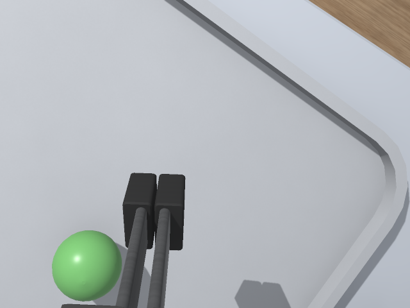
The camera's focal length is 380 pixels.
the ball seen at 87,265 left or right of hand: left
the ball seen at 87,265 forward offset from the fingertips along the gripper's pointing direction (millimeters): 16
